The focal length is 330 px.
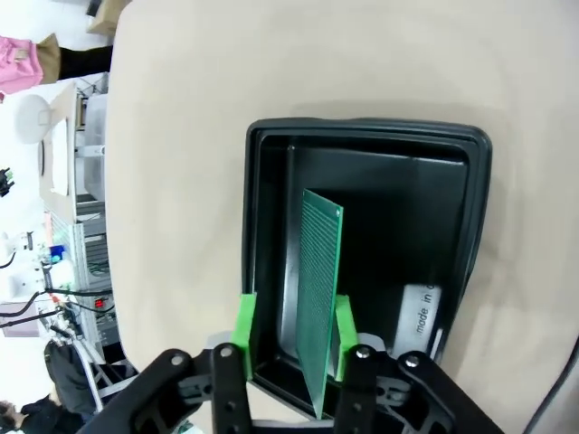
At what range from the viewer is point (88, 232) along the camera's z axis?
4.126 feet

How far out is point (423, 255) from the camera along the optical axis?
164 mm

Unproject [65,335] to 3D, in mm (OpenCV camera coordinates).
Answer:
(-1209, 593, 1377)

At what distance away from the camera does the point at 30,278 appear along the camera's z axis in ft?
3.608

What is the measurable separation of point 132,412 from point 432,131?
0.152 m

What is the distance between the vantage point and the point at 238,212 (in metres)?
0.254

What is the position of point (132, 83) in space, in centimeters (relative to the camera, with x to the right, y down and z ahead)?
(-20.4, -18.5, 35.7)

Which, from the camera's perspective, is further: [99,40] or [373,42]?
[99,40]

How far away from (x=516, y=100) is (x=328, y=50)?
0.117 metres

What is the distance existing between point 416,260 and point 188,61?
267 mm

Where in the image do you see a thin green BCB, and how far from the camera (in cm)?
(320, 271), 15.7 cm

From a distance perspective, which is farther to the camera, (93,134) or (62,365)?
(93,134)

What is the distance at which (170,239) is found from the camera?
1.076 feet

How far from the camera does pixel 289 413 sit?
0.253 metres

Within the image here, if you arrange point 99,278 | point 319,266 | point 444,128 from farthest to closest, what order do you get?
point 99,278
point 319,266
point 444,128

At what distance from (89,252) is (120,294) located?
120.3 cm

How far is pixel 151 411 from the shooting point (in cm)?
7.8

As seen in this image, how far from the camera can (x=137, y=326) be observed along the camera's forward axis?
438mm
